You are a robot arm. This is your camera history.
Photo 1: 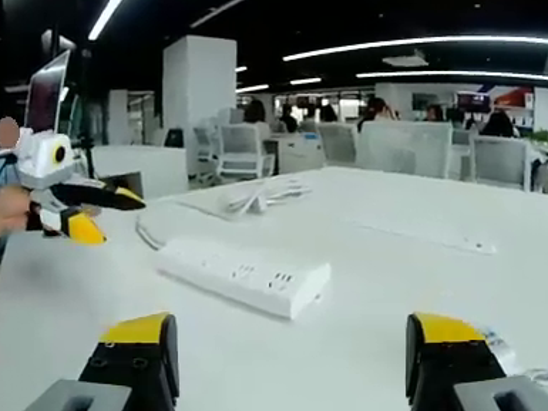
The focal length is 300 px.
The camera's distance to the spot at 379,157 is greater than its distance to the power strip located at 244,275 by 99cm.
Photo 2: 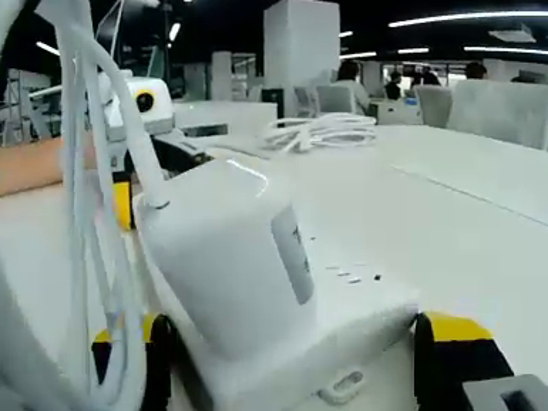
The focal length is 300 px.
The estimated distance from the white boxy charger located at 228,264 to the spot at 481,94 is 123cm.
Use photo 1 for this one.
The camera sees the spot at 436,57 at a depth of 429cm.
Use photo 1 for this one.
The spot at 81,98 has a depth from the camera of 141cm.
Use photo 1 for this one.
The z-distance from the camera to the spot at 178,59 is 463cm.
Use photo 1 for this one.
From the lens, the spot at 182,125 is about 475cm away.
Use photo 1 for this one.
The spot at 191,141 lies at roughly 474cm from the camera.
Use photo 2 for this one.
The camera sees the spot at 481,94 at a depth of 90cm.
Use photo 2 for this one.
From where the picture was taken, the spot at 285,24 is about 430cm away.
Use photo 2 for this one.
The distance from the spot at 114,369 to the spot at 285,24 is 520cm.
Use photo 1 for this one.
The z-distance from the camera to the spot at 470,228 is 47cm.
